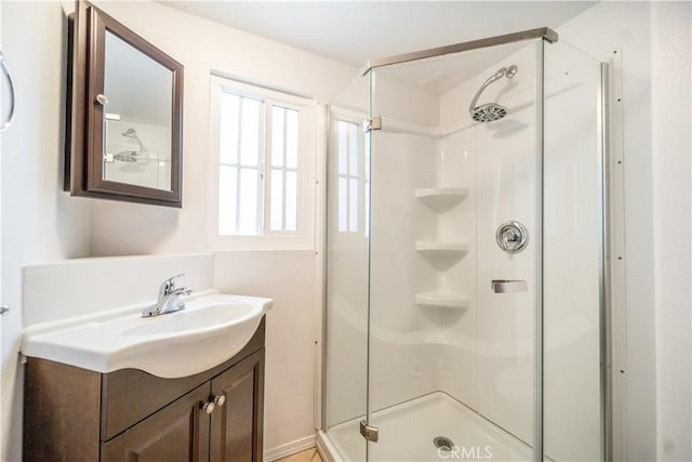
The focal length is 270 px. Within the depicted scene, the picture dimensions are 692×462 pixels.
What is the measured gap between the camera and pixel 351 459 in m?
1.30

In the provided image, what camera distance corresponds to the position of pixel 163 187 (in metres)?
1.15

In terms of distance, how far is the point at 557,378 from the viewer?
118 centimetres

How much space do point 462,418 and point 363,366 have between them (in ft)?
2.24

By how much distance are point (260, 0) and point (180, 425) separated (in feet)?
5.32

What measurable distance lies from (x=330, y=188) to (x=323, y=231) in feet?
0.81

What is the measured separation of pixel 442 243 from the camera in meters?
1.65

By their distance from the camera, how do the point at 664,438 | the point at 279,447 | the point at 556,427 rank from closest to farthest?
the point at 664,438 < the point at 556,427 < the point at 279,447

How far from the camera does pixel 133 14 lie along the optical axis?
1132 millimetres

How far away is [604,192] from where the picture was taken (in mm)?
1112

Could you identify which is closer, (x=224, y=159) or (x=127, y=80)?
(x=127, y=80)

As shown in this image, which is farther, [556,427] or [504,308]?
[504,308]

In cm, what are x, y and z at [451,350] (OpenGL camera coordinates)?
(64, -72, -167)

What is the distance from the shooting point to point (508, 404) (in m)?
1.38

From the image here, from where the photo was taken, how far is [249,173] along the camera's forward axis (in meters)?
1.50

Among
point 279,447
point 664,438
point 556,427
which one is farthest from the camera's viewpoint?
point 279,447

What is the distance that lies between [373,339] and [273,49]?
1627 mm

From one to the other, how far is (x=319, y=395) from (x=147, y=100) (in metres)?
1.64

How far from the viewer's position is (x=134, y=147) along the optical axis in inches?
41.8

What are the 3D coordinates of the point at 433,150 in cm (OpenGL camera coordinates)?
(54, 50, -170)

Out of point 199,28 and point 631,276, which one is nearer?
point 631,276

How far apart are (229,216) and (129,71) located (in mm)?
697

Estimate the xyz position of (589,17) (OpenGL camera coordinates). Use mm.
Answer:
(1073, 937, -1208)
